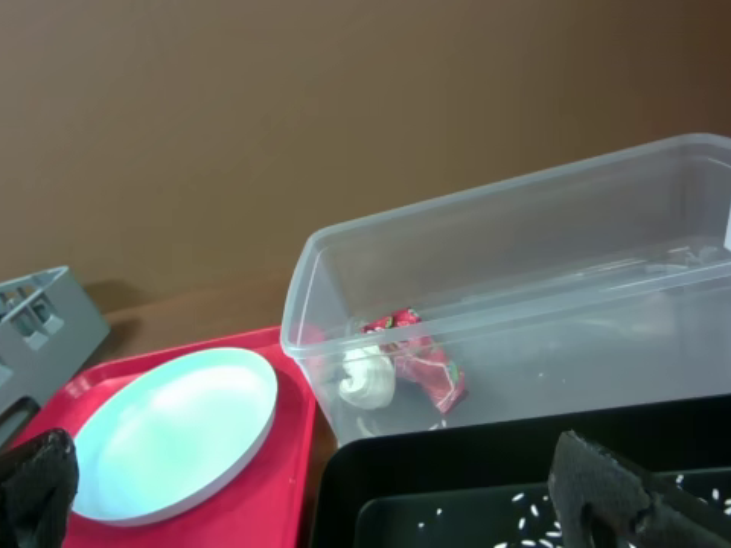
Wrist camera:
The point at x=259, y=280 vs the point at x=478, y=242, which is nearer the lens?
point at x=478, y=242
how far away is the point at x=478, y=242 from the point at x=334, y=337
Give it in mm. Leave out the unit.
148
How much distance separates the camera from the point at x=334, y=337 in mm? Leave out the unit.
394
depth from camera for the point at x=239, y=291
Give it in mm. Leave out the unit.
623
